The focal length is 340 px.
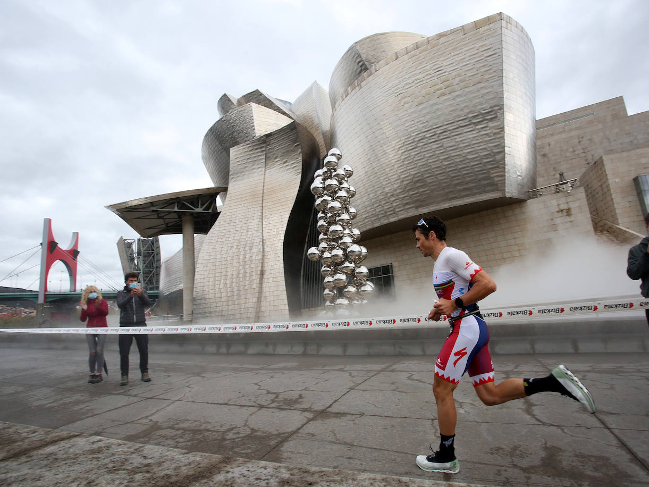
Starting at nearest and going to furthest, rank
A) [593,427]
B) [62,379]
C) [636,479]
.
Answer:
[636,479]
[593,427]
[62,379]

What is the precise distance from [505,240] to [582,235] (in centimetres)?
223

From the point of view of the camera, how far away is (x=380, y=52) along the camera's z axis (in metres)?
14.9

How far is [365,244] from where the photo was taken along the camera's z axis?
1529 cm

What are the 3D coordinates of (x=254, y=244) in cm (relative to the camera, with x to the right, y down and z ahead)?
(-251, 3, 1249)

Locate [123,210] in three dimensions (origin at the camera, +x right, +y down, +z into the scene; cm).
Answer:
(-923, -153, 1609)

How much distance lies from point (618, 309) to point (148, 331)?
5.10 metres

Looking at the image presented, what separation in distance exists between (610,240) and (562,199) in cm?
241

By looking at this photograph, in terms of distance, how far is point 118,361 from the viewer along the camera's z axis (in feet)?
20.5

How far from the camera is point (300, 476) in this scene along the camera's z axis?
125cm

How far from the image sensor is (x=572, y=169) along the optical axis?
1721 cm

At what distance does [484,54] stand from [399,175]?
14.5 ft

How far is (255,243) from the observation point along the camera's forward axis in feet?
41.0

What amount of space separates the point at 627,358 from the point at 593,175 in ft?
44.8

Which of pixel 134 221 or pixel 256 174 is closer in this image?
pixel 256 174

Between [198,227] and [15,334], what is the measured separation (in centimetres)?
1087

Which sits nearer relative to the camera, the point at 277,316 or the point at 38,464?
the point at 38,464

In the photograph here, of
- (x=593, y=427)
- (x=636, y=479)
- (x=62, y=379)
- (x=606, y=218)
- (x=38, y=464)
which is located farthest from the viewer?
(x=606, y=218)

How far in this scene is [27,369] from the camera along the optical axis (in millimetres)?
5589

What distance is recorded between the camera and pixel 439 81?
11084 millimetres

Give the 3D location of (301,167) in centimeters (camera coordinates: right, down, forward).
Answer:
(-87, -292, 1324)

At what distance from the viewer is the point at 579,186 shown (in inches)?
610

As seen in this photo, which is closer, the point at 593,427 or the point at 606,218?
the point at 593,427
